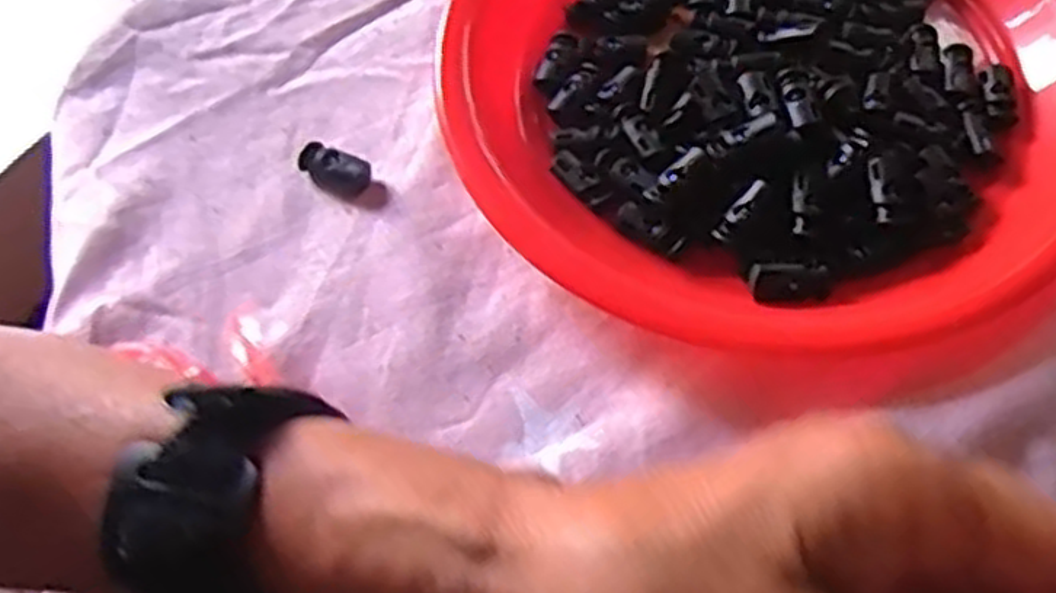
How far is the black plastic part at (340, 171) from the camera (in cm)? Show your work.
Edges: (297, 158), (372, 187)
Actual size ~ 3.1 cm
Size in pixels = sqrt((372 - 297)**2 + (187 - 158)**2) = 80 px
Focal length ~ 960 px
Depth = focal length * actual size / size in pixels = 960 * 3.1 / 80 = 37.2 cm
